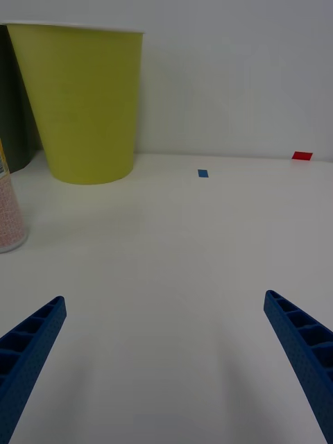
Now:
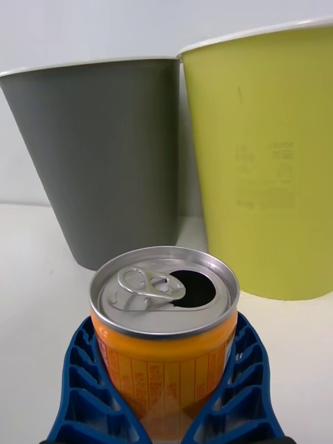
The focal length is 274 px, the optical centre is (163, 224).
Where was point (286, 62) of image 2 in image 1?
[55, 43]
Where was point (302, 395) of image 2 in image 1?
[81, 214]
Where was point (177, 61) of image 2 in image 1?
[9, 28]
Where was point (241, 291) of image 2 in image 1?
[65, 183]
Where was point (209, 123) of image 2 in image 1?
[27, 72]
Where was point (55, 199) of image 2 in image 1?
out of view
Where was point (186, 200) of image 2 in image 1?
[37, 137]
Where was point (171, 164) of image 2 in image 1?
[14, 102]
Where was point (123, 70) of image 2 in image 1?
out of view
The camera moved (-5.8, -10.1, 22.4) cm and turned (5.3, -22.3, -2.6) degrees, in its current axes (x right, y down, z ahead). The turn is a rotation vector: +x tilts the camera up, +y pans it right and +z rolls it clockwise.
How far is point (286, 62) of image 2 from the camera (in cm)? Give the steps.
In image 1: (55, 43)
Lens distortion: small
With the camera's turn undone = (55, 43) rotated by (-5.3, 22.3, 2.6) degrees = (176, 85)
Disparity in x = 176 - 286 = -110 px
Pixels from centre = 176 - 163 = 13 px
Depth = (focal length * move right - pixels from centre * move ahead) / disparity = (274 * (-5.8) - 13 * 22.4) / (-110) = (-1589.2 - 291.2) / (-110) = -1880.4 / (-110) = 17.1 cm
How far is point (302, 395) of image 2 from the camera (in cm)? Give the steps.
In image 1: (81, 214)
Lens distortion: too large to triangulate
Depth by eye ~ 19.2 cm
